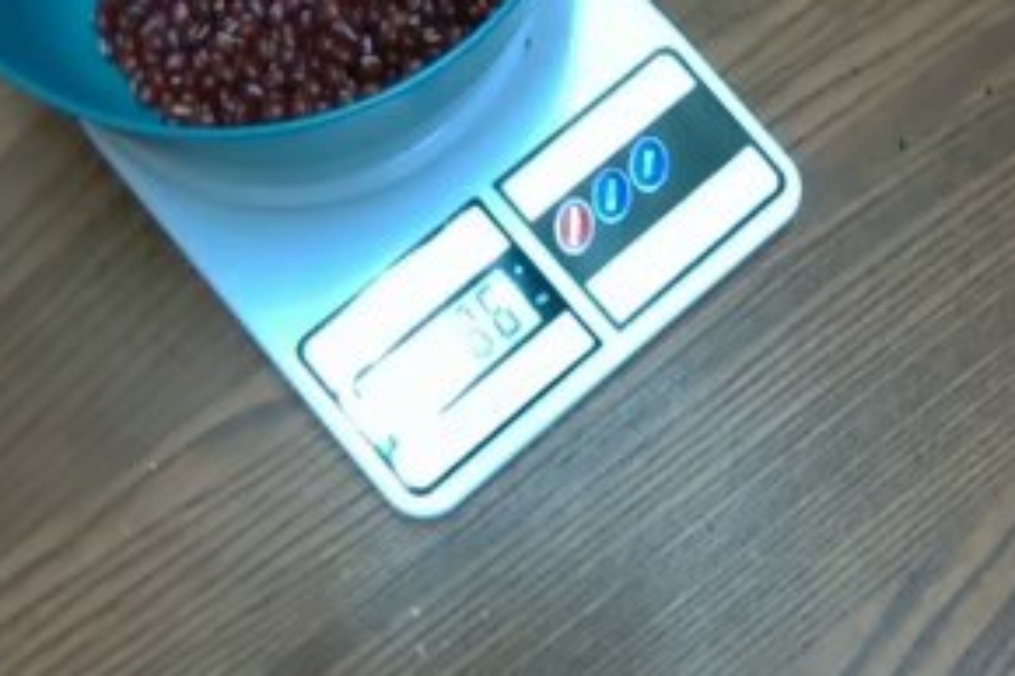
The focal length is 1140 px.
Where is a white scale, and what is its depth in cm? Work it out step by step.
Position in the image: (446, 274)
Edge pixels: (253, 332), (654, 3)
Size in the image = √((654 − 253)² + (332 − 3)²) = 519 px
Actual size ≈ 15.3 cm
Distance from the camera = focal length × actual size ÷ size in the image = 1140 × 15.3 ÷ 519 = 33.6 cm
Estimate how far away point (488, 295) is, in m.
0.325
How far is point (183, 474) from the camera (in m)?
0.334
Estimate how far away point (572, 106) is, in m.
0.334
